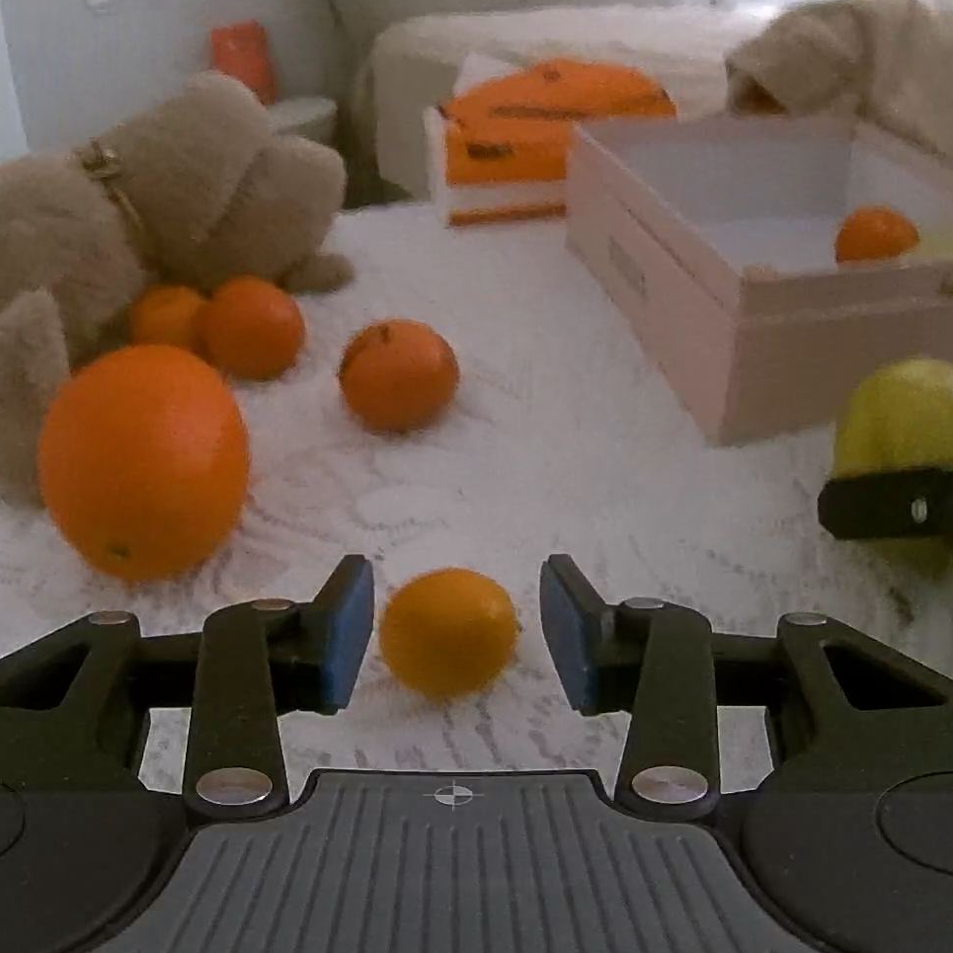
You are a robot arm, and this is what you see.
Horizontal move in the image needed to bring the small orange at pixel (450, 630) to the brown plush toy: left.
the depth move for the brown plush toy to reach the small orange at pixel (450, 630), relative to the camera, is closer
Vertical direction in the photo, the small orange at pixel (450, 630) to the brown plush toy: up.
